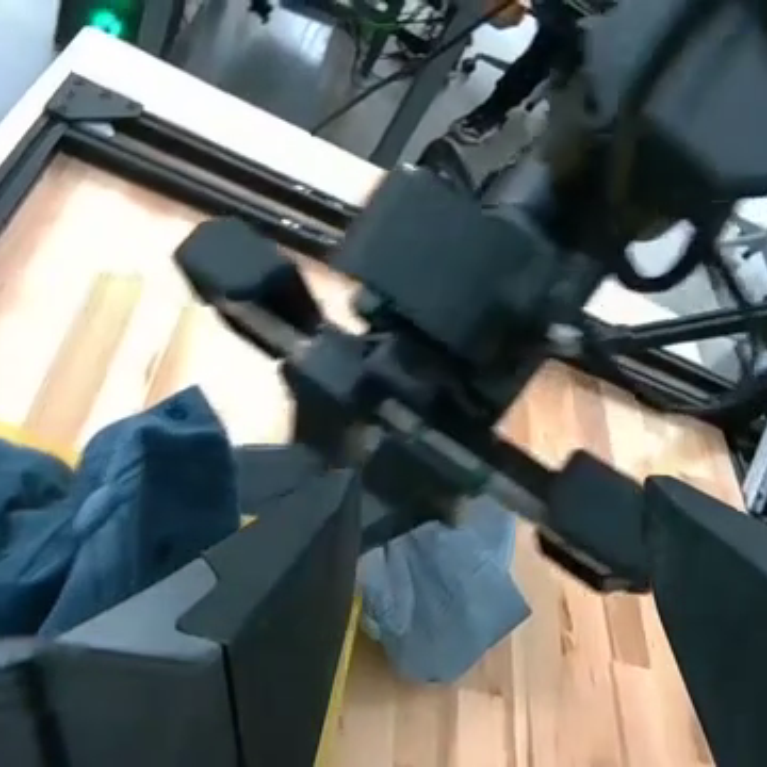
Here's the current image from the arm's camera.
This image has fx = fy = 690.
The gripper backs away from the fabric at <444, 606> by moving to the right.
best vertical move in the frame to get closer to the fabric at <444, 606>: down
